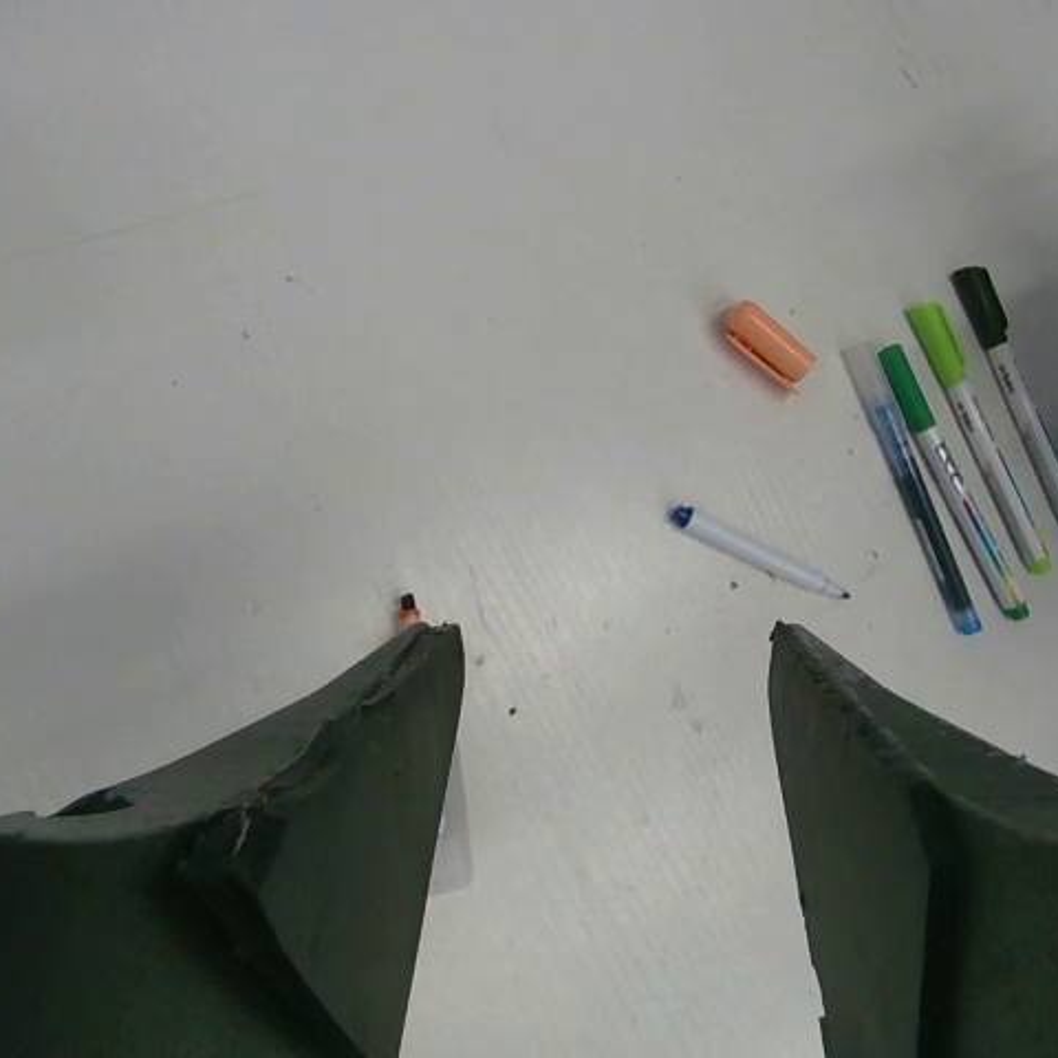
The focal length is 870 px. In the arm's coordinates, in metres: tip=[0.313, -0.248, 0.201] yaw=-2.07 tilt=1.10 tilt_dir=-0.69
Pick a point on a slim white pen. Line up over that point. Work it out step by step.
Slim white pen: pixel (695, 523)
Going straight down, the gripper lands at: (442, 673)
Gap right in the image ≈ 0.099 m
Gap up in the image ≈ 0.063 m
Image right, in the arm's axes = (cos(yaw), sin(yaw)) = (cos(-2.07), sin(-2.07)) = (-0.479, -0.878)
Image up, in the arm's axes = (-sin(yaw), cos(yaw)) = (0.878, -0.479)
Move = gap right · image right + gap up · image up = 0.099 · (-0.479, -0.878) + 0.063 · (0.878, -0.479) = (0.008, -0.117) m
New position = tip + move = (0.313, -0.248) + (0.008, -0.117) = (0.321, -0.365) m
Length of the move = √(0.008² + (-0.117)²) = 0.117 m
Lined up to begin with (within 0.02 m)? 0.117 ≥ 0.02, so no
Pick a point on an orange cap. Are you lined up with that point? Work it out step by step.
Orange cap: pixel (770, 347)
Going straight down, the gripper lands at: (442, 673)
Gap right in the image ≈ 0.126 m
Gap up in the image ≈ 0.137 m
Image right, in the arm's axes = (cos(yaw), sin(yaw)) = (cos(-2.07), sin(-2.07)) = (-0.479, -0.878)
Image up, in the arm's axes = (-sin(yaw), cos(yaw)) = (0.878, -0.479)
Move = gap right · image right + gap up · image up = 0.126 · (-0.479, -0.878) + 0.137 · (0.878, -0.479) = (0.060, -0.176) m
New position = tip + move = (0.313, -0.248) + (0.060, -0.176) = (0.373, -0.424) m
Length of the move = √(0.060² + (-0.176)²) = 0.186 m
Lined up (within 0.02 m)? 0.186 ≥ 0.02, so no
